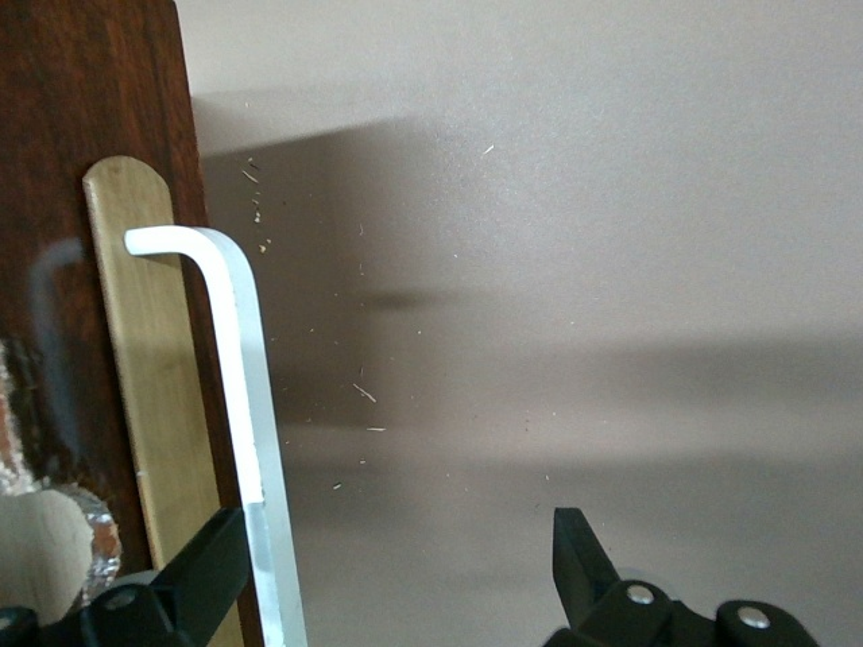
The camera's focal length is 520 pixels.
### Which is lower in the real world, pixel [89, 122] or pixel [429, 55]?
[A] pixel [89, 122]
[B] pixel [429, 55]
B

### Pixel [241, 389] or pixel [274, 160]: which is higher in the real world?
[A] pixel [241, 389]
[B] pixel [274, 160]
A

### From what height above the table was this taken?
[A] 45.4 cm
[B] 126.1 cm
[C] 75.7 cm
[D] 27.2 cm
D

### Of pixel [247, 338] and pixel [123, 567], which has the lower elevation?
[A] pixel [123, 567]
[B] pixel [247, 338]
B

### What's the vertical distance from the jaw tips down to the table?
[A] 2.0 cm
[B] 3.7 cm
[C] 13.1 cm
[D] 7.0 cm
C

